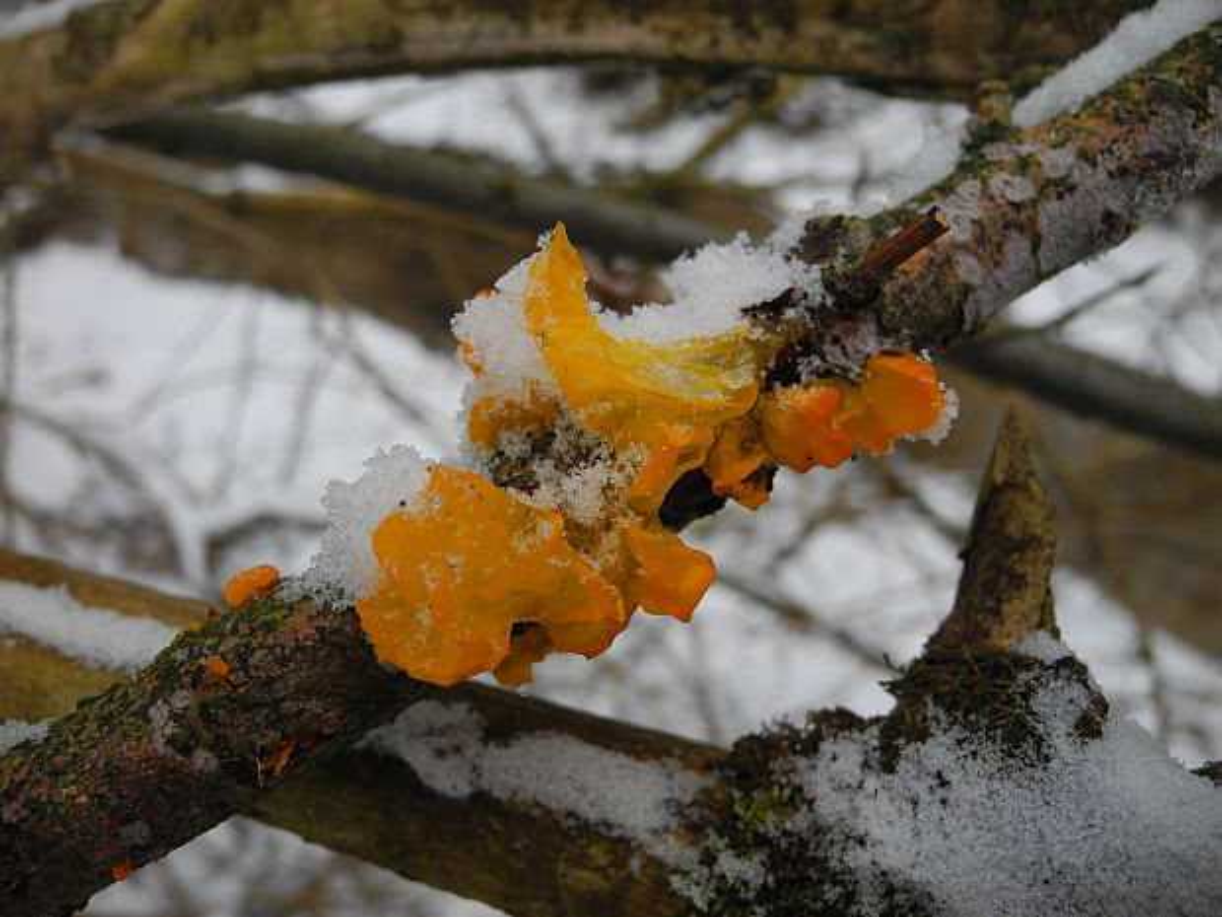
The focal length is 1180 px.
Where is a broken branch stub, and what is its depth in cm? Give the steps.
Pixel: (1006, 553)
Endpoints: (990, 647), (1018, 413)
Size in pixels = sqrt((1018 - 990)^2 + (647 - 413)^2) = 236 px
Physical size: about 3.5 cm
Distance = focal length * physical size / size in pixels = 1180 * 3.5 / 236 = 17.5 cm
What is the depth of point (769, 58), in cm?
23.3
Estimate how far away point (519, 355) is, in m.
0.14
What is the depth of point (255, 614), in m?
0.14
